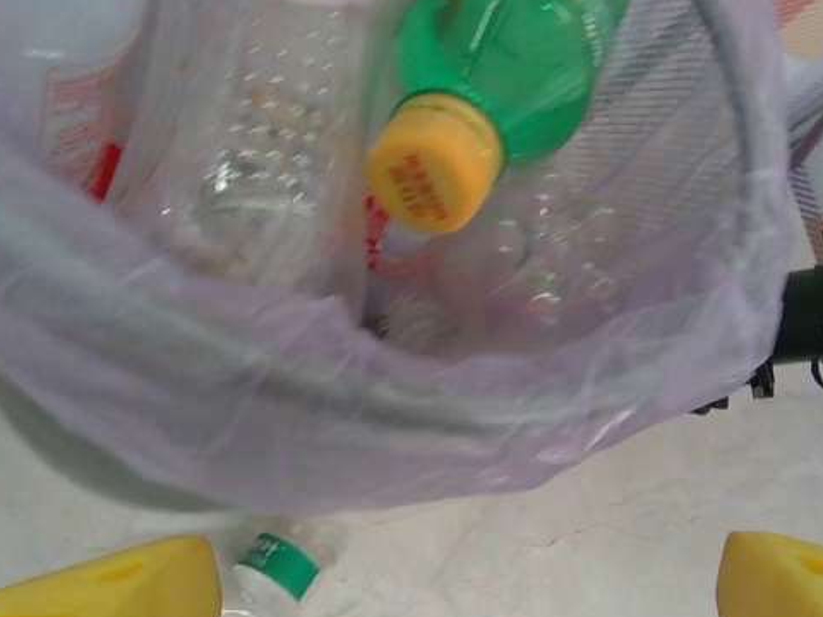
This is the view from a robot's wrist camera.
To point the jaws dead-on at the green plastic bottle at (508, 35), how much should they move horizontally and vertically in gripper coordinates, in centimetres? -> 1.2 centimetres to the right, 6.1 centimetres up
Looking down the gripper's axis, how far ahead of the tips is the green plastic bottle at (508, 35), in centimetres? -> 12.3 centimetres
